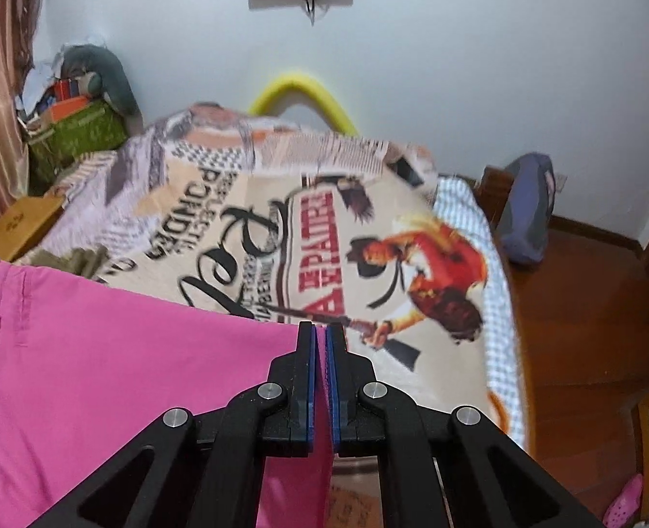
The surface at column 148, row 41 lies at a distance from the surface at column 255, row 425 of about one hundred sixty-six centimetres.
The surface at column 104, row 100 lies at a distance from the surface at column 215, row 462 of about one hundred seventy-eight centimetres.
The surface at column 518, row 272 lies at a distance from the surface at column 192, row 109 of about one hundred twenty-two centimetres.
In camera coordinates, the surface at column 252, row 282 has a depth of twenty-eight centimetres.
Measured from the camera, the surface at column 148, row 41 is ninety-six centimetres away.
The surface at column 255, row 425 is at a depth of seven centimetres.
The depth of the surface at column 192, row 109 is fifty-two centimetres.
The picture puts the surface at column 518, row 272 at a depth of one hundred two centimetres.
